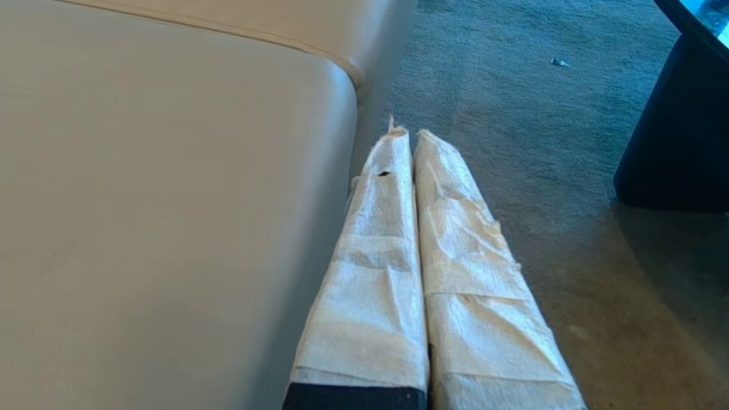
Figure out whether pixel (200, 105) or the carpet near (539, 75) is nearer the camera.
pixel (200, 105)
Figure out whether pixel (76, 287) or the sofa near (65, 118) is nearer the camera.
pixel (76, 287)
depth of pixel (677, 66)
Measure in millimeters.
730 millimeters.
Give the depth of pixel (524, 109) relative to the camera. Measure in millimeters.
Approximately 1095 millimeters.
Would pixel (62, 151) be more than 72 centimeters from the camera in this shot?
Nope.
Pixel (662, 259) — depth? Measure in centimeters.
Looks like 91.5 centimeters.
